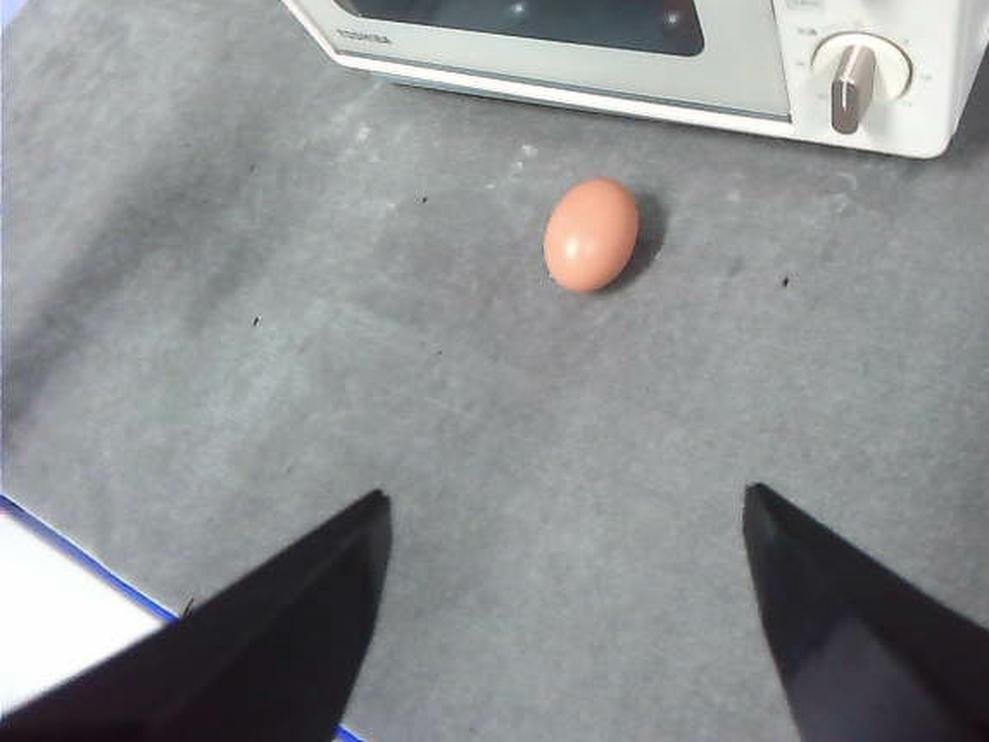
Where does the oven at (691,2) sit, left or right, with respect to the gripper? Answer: right
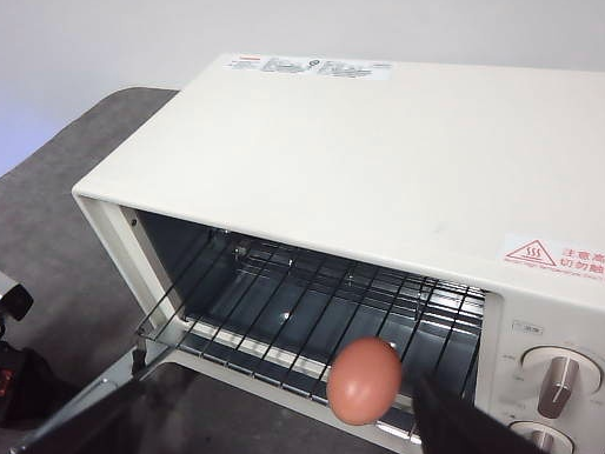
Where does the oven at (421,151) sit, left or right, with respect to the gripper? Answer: right
